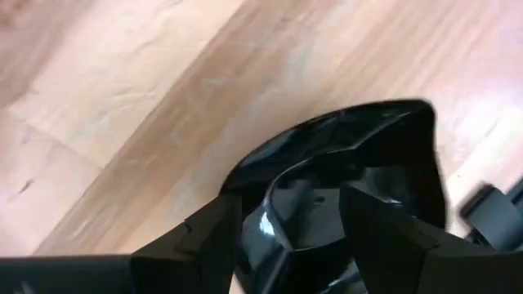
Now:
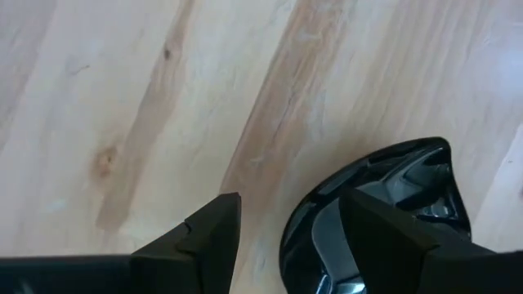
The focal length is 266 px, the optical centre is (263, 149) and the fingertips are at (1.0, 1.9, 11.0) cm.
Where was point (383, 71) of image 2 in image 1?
[385, 34]
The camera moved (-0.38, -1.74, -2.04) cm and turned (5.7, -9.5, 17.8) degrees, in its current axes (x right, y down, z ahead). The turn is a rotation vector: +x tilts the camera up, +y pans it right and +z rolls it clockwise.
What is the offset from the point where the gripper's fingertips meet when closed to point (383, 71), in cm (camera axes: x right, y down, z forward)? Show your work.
In image 1: (385, 34)
Lens distortion: small
Corrected for the turn = (385, 34) rotated by (-5.7, 9.5, -17.8) degrees = (395, 17)
Parallax in y = 17 − 71 = -54 px
Pixels from centre = 17 − 149 = -132 px
Depth = (focal length × move down − pixels from centre × move ahead) / parallax = (266 × (-1.74) − (-132) × (-2.04)) / (-54) = (-462.84 − 269.28) / (-54) = -732.12 / (-54) = 13.6 cm
Right of the camera = (x − centre x) × depth / focal length = (383 − 263) × 13.6 / 266 = 6.1 cm
Down from the camera = (y − centre y) × depth / focal length = (71 − 149) × 13.6 / 266 = -4.0 cm
From the fingertips = (right, down, depth) − fingertips = (6.1, -4.0, 13.6) − (1.0, 1.9, 11.0) = (5.1, -5.9, 2.6) cm
If I closed now, would that point be between the fingertips? no
